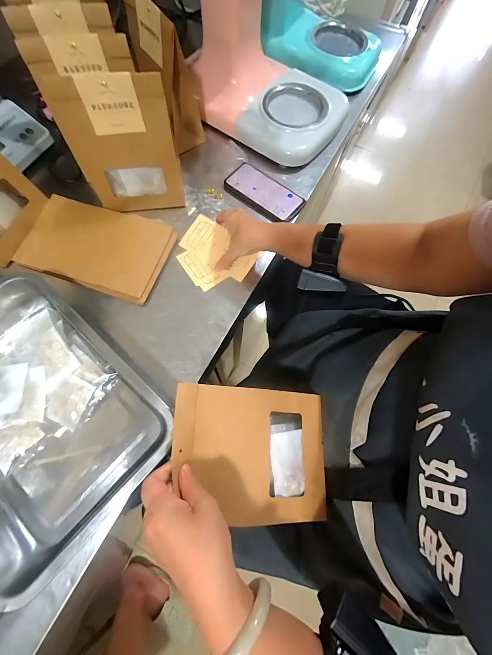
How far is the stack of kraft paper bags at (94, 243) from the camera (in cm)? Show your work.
Opposite edges: (34, 224), (163, 267)
Actual span parallel to the image plane ≈ 24.4 cm
Apparent span = √((163 - 34)² + (267 - 224)²) = 136 px
Focal length ≈ 270 px
Depth = focal length × actual span / apparent span = 270 × 24.4 / 136 = 48.4 cm
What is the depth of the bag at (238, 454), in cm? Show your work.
Opposite edges: (171, 454), (323, 455)
Actual span parallel to the image plane ≈ 18.6 cm
Apparent span = √((323 - 171)² + (455 - 454)²) = 152 px
Depth = focal length × actual span / apparent span = 270 × 18.6 / 152 = 33.0 cm
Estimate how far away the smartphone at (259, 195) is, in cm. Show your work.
Opposite edges: (231, 173), (296, 215)
Actual span parallel to the image plane ≈ 15.7 cm
Apparent span = √((296 - 231)² + (215 - 173)²) = 77 px
Depth = focal length × actual span / apparent span = 270 × 15.7 / 77 = 55.1 cm
